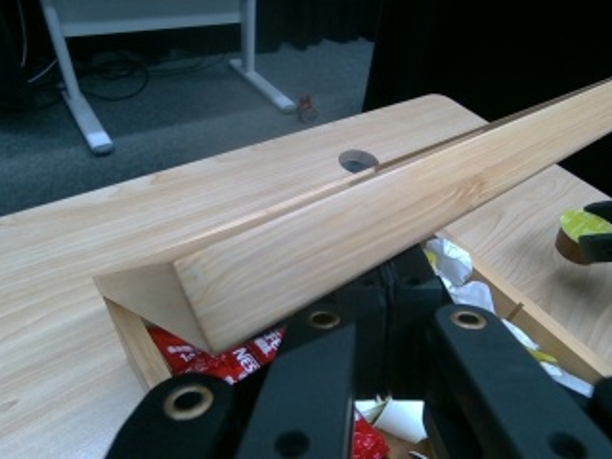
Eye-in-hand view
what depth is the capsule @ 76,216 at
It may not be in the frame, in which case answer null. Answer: null
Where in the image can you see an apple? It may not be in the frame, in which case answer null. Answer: null
Give a pixel on the lid, and its distance along the optical axis in cm. It may not be in the frame, in which case answer null. Answer: 459,182, 8.3 cm
